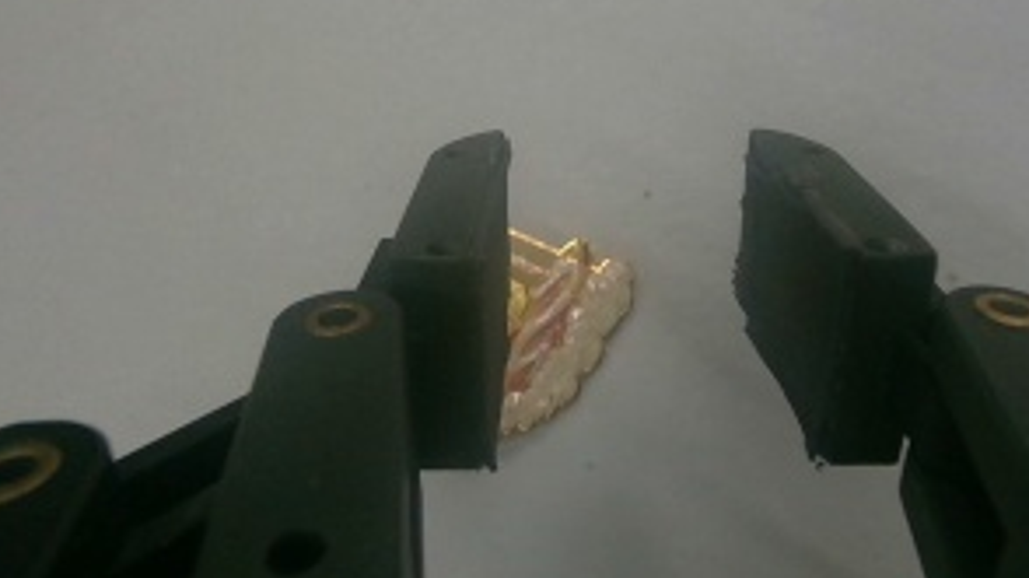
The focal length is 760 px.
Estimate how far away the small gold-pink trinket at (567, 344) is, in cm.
13.9
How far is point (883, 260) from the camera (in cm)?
7.2
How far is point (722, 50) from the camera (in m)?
0.159
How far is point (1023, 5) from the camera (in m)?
0.150
